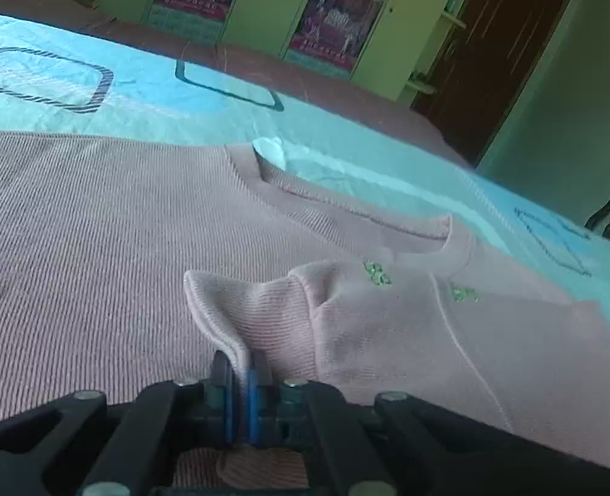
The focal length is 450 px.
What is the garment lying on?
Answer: It is lying on a light blue cloth.
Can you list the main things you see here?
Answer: I see a pinkish knit garment, a light blue patterned cloth, black gripper jaws, a dark brown door, and a greenish wall and cabinet with posters.
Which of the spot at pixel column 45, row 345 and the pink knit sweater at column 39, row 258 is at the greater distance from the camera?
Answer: pink knit sweater at column 39, row 258
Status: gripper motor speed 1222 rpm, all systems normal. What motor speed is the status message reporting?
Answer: 1222 rpm
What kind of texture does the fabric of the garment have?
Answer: It has a fine ribbed texture with thin parallel lines.
